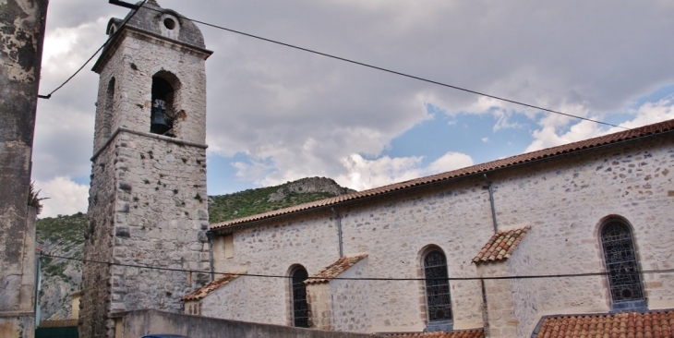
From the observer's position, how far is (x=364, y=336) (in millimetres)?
8844

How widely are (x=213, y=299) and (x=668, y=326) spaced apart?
11472 millimetres

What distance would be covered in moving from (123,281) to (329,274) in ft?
19.9

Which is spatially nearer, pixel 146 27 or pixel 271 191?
pixel 146 27

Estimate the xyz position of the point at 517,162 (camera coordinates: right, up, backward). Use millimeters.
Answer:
(4160, 160, -12250)

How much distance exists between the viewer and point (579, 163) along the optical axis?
1173cm

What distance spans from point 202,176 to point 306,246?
455 cm

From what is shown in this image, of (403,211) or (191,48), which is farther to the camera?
(191,48)

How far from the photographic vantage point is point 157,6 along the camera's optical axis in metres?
18.1

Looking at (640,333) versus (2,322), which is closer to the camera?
(2,322)

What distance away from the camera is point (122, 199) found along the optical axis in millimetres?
15672

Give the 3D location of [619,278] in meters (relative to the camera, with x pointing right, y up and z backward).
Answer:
(5.90, -2.29, -11.12)

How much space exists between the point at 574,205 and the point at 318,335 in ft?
20.9

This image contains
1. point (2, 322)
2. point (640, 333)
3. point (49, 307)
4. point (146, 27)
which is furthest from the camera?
point (49, 307)

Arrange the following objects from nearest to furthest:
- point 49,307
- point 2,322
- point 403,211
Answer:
1. point 2,322
2. point 403,211
3. point 49,307

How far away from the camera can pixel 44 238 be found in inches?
1599

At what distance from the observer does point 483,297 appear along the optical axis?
11.0 m

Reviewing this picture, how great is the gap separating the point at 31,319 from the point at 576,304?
33.9 feet

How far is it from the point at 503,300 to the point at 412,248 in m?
3.41

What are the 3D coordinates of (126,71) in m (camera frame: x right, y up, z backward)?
(-6.57, 3.05, -16.62)

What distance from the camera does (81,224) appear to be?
144 ft

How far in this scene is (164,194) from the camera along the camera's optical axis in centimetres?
1669

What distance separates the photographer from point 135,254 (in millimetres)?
15555
